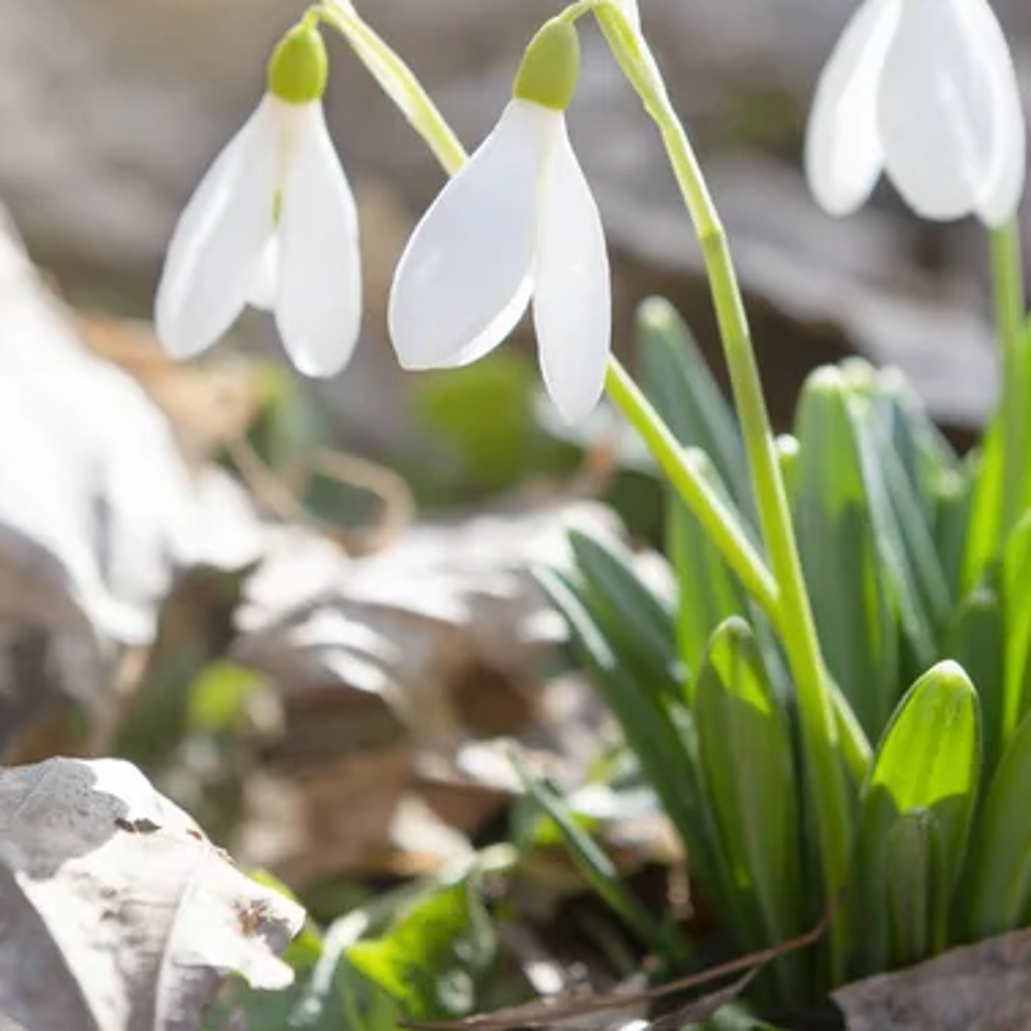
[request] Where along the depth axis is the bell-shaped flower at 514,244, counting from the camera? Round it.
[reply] 21 centimetres
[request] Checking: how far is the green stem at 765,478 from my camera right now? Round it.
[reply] 23 centimetres
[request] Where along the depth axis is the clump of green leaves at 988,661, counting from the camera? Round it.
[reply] 25 centimetres
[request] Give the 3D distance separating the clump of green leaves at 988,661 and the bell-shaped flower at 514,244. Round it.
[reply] 6 centimetres
